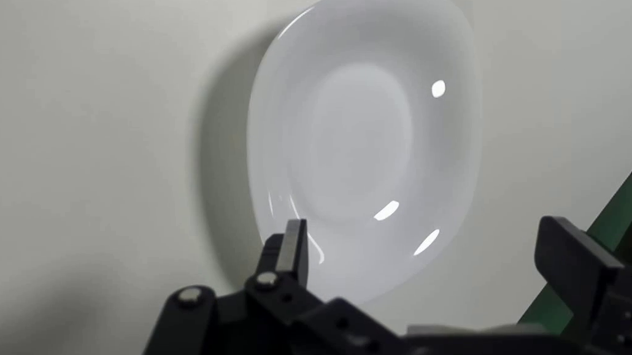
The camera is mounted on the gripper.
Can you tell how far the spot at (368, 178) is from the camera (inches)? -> 12.8in
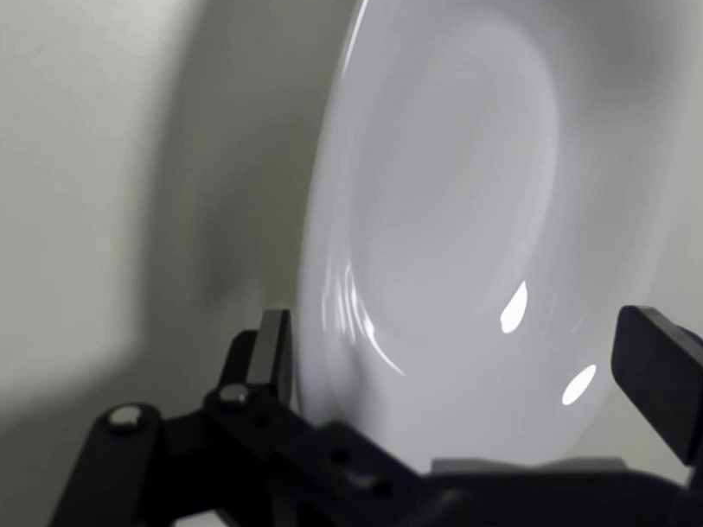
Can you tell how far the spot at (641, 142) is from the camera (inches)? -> 9.8in
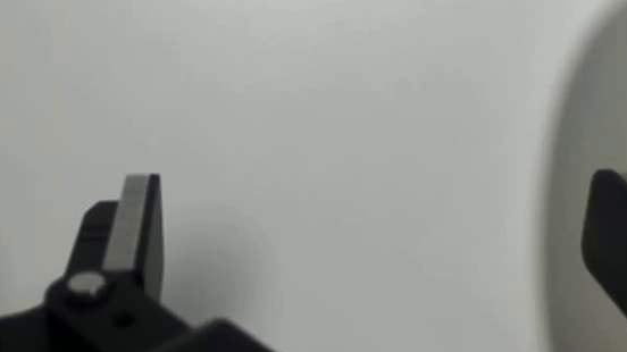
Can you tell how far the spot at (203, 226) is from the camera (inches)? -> 9.4in
